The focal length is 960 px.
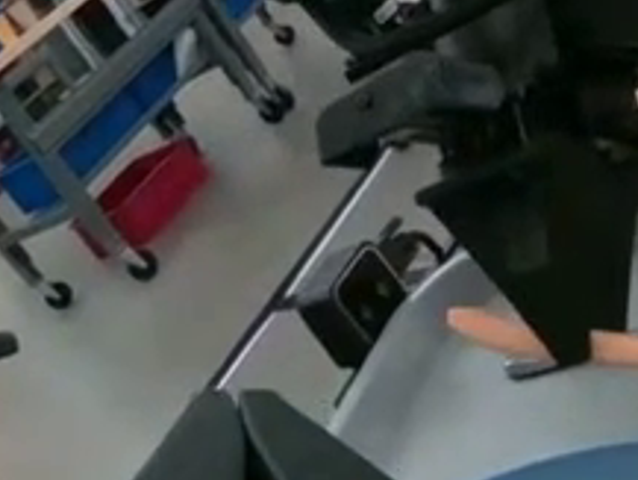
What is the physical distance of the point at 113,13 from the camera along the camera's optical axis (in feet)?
12.431

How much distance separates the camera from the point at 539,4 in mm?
311

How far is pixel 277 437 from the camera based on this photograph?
89mm

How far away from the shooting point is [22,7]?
11.778ft

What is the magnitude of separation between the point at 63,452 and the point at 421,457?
263.5 cm

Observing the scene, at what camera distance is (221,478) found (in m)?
0.079

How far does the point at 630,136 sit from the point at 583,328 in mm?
67

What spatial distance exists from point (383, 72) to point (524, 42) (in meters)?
0.045

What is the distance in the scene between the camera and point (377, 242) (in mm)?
513

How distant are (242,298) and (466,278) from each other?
257.7 cm

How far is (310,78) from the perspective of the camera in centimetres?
442.1

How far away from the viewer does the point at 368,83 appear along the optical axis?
0.306 m

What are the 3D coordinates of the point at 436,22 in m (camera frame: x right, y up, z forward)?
(0.035, 0.068, 0.310)

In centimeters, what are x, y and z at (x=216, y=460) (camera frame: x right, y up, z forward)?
(-0.9, -1.9, 8.3)

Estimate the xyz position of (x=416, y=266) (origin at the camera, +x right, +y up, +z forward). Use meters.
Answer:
(0.049, -0.015, 0.527)

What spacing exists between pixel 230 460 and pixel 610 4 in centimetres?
26.5

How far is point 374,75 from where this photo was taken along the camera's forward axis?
304 millimetres
